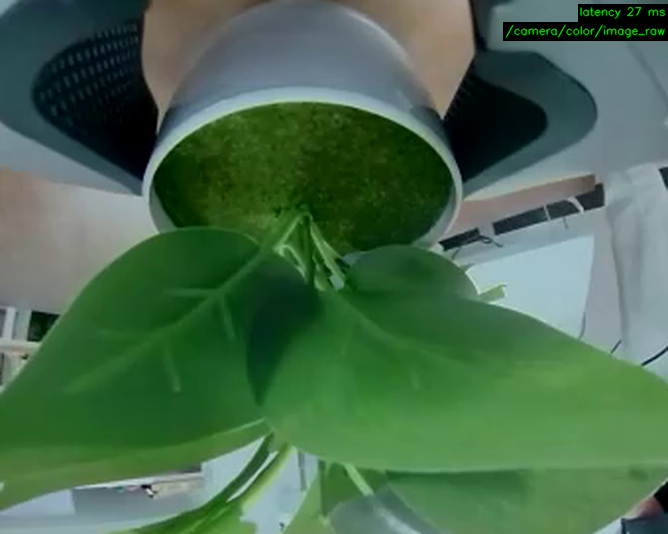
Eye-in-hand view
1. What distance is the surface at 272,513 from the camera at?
approx. 1.651 metres
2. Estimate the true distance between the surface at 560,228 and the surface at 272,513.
approx. 2.530 metres
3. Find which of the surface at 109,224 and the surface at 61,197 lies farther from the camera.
the surface at 109,224
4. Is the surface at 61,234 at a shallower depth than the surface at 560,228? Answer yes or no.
yes
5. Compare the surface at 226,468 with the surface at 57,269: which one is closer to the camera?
the surface at 57,269
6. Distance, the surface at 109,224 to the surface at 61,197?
approx. 0.067 metres
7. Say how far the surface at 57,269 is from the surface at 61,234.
approx. 0.143 metres
